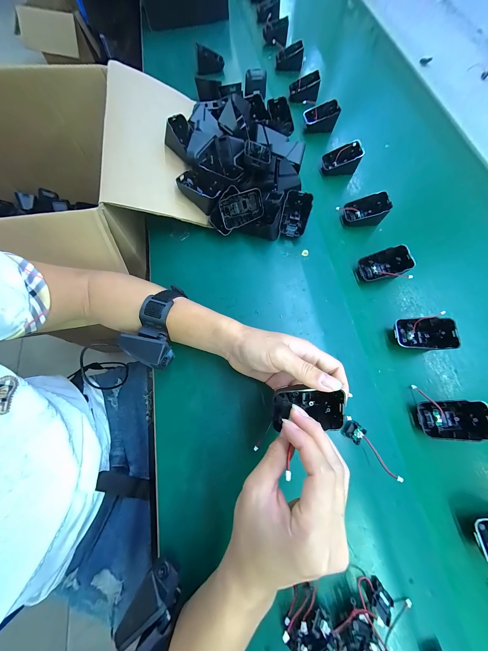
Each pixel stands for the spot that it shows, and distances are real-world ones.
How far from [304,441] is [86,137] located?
2.406ft

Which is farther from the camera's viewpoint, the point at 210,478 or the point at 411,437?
the point at 411,437

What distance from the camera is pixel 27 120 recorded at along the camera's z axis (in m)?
0.458

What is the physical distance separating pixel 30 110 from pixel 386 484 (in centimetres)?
89.8

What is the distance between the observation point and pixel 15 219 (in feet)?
0.935

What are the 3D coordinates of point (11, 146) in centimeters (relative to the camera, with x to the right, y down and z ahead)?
(-54.4, -41.9, 50.1)

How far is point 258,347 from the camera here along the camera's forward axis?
0.214 metres

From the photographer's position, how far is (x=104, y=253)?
0.352 metres

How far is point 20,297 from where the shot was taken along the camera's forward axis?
205 millimetres

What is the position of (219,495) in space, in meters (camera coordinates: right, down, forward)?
(-0.029, 0.199, 0.250)

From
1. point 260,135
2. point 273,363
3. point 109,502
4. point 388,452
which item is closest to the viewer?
point 273,363

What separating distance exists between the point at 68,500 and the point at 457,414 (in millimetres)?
492

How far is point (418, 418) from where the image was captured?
0.277 metres

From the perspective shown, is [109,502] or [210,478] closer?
[210,478]

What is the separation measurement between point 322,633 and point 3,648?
1.334m

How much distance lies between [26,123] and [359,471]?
2.915ft

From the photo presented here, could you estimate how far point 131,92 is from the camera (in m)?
0.430

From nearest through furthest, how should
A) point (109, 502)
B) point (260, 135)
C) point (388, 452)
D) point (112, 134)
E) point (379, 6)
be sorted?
point (388, 452), point (109, 502), point (260, 135), point (112, 134), point (379, 6)

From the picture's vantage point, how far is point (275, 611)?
0.729 feet

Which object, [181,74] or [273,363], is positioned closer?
[273,363]

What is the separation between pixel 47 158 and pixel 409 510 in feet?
3.187

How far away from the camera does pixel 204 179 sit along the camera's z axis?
1.168ft

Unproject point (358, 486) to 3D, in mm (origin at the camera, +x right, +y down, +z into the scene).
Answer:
(134, 189, 250)
